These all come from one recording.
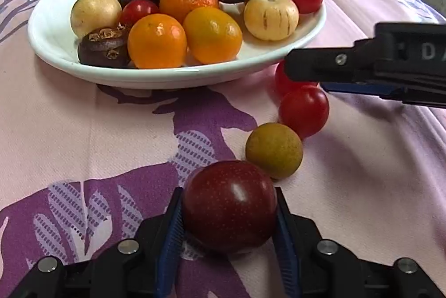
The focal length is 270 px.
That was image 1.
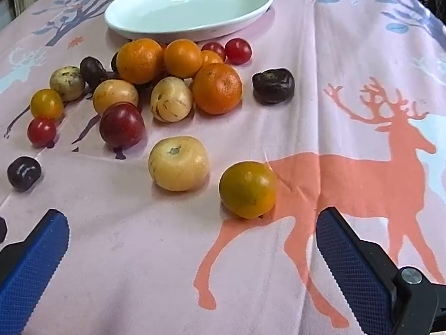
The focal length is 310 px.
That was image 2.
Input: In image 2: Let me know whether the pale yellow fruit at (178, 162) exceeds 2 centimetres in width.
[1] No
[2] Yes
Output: [2] Yes
